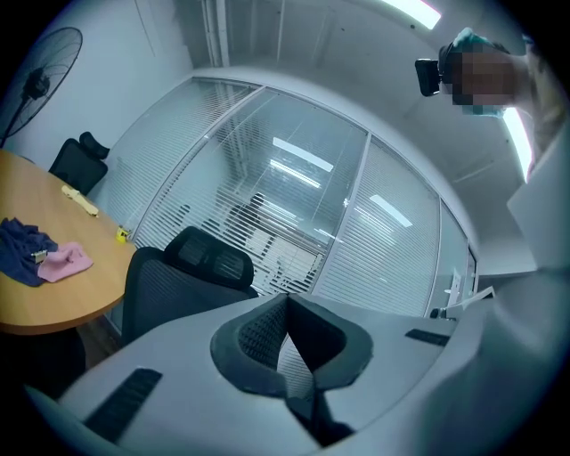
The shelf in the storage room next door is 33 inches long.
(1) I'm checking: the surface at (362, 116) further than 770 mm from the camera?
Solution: Yep.
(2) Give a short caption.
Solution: Office with glass partitions, seen through a fisheye lens
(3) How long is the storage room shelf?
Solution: The storage room shelf is 33 inches long.
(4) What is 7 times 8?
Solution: 56
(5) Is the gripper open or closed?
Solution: It looks partly open
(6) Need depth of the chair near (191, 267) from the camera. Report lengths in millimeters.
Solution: 408 mm.
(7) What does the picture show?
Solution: A fisheye view of an office with a round-edged wooden table holding cloths, black mesh chairs, a fan, and glass partitions with blinds, with a person wearing a head-mounted device at the upper right.
